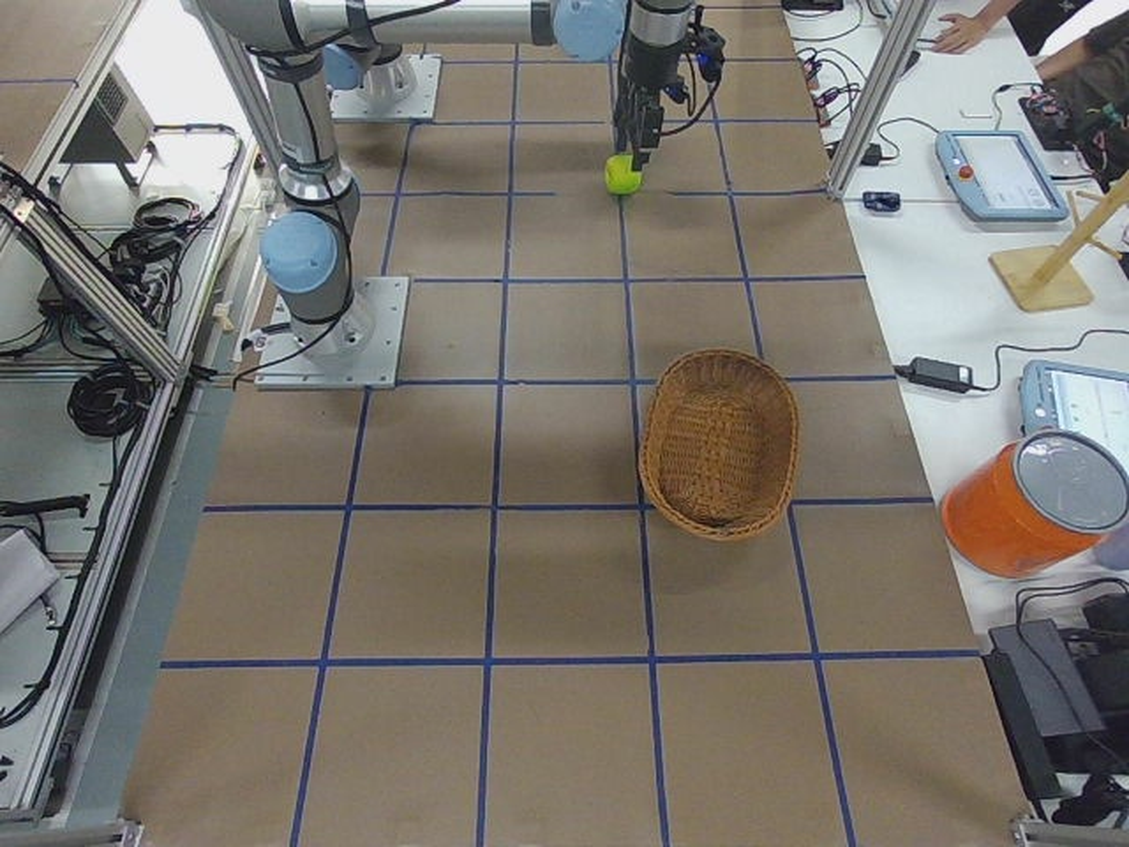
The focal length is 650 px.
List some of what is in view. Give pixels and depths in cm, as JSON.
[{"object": "teach pendant tablet", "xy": [992, 175], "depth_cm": 151.3}, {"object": "wooden stand", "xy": [1036, 279], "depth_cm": 137.3}, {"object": "orange bucket", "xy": [1036, 502], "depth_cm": 91.9}, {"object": "aluminium frame post", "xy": [905, 36], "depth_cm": 109.9}, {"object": "black power adapter", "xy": [925, 371], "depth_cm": 125.3}]
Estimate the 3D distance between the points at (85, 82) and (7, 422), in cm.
98.2
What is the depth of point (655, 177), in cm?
145.0
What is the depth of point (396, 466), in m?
1.099
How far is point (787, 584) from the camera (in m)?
0.999
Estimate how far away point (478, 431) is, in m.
1.132
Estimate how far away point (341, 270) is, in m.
1.081
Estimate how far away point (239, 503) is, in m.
1.066
